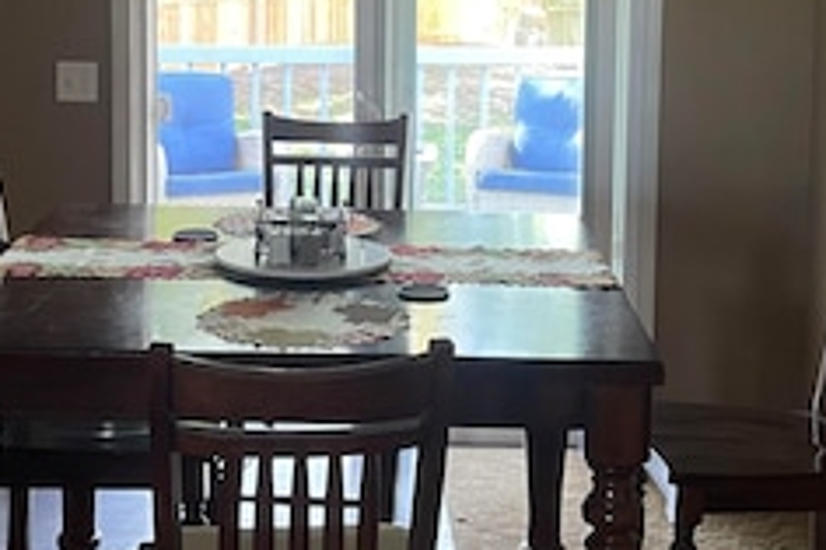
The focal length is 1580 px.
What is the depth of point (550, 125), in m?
4.605
